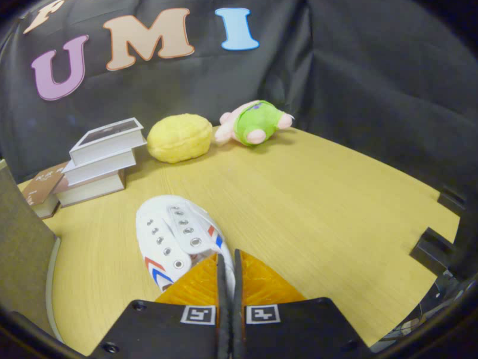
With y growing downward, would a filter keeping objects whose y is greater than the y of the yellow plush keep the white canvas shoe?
yes
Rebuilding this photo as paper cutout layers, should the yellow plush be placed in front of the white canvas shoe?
no
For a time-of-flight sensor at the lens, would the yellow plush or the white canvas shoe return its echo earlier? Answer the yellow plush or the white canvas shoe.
the white canvas shoe
